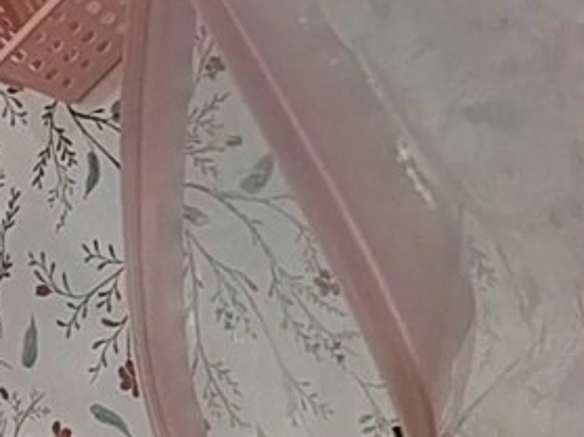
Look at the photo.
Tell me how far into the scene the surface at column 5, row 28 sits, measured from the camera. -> 16.2 inches
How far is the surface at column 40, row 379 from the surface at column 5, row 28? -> 8.3 inches
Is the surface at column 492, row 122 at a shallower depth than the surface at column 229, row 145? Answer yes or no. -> yes
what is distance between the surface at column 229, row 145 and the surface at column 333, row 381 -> 5.3 inches
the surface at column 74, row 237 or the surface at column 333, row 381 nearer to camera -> the surface at column 333, row 381
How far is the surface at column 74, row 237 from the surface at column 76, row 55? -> 4.1 inches
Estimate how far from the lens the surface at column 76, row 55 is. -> 14.8 inches
